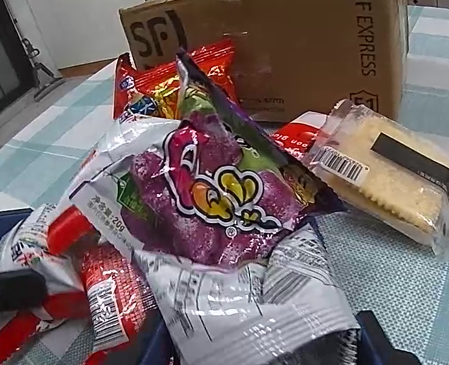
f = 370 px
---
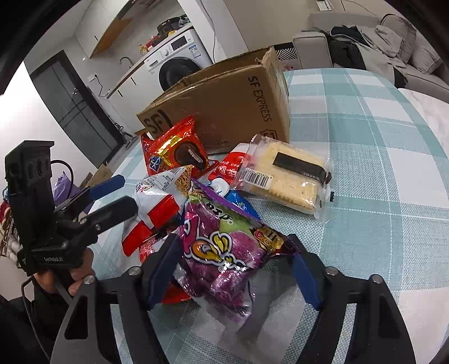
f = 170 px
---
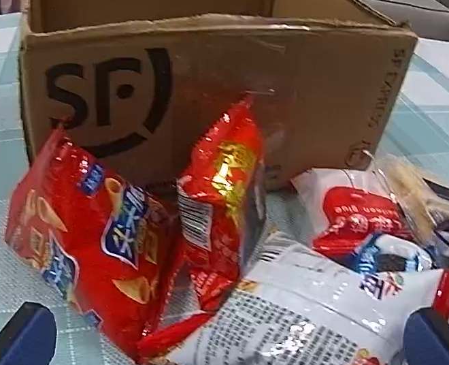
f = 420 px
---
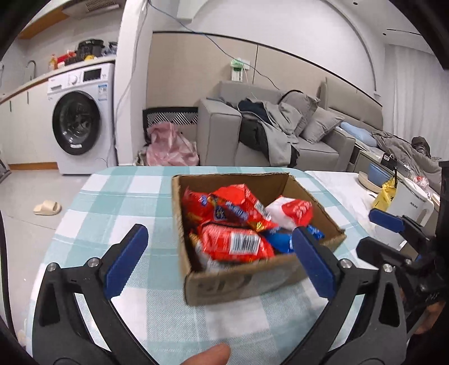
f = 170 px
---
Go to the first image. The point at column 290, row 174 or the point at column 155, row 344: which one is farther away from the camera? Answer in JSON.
{"answer": "point at column 290, row 174"}
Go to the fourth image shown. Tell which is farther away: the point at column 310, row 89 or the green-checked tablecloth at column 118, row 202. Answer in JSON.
{"answer": "point at column 310, row 89"}
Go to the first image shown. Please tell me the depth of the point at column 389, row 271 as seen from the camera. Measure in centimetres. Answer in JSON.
{"answer_cm": 17.0}
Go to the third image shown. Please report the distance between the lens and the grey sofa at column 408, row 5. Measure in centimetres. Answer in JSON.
{"answer_cm": 157.2}
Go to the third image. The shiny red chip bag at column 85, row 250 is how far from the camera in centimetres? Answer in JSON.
{"answer_cm": 19.6}
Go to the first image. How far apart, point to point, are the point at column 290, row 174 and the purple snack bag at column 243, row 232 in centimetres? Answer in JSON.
{"answer_cm": 2.8}
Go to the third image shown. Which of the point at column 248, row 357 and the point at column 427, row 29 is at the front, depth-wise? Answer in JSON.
{"answer": "point at column 248, row 357"}
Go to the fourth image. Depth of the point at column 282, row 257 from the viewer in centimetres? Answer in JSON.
{"answer_cm": 17.7}
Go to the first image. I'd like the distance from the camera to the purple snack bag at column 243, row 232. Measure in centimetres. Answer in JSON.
{"answer_cm": 12.6}
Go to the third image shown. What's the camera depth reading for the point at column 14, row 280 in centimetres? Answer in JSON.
{"answer_cm": 22.6}
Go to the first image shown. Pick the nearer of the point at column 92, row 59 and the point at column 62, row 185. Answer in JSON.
{"answer": "point at column 62, row 185"}
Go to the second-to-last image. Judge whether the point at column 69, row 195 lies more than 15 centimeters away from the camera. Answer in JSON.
{"answer": true}
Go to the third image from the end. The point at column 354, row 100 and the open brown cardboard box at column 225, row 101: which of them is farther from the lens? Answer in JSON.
{"answer": "point at column 354, row 100"}
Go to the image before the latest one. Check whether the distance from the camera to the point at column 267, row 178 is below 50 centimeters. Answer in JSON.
{"answer": true}
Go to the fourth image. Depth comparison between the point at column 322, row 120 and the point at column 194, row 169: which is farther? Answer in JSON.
{"answer": "point at column 322, row 120"}
